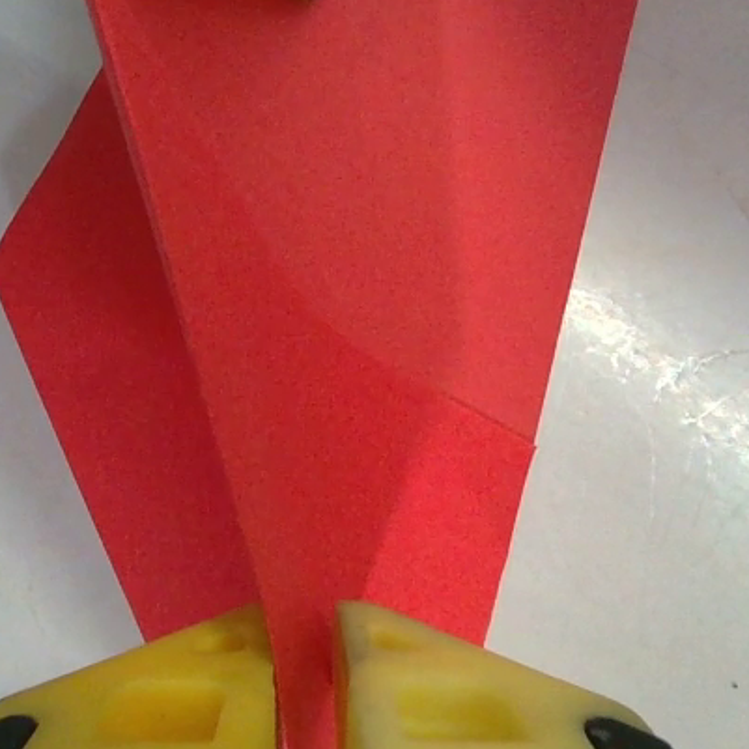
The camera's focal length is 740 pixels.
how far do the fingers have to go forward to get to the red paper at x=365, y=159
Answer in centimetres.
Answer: It's 6.7 centimetres.
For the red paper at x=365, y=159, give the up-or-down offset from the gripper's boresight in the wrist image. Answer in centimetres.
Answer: Offset is 4.8 centimetres up.
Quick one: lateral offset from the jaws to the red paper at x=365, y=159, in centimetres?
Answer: Just about 1.0 centimetres right.
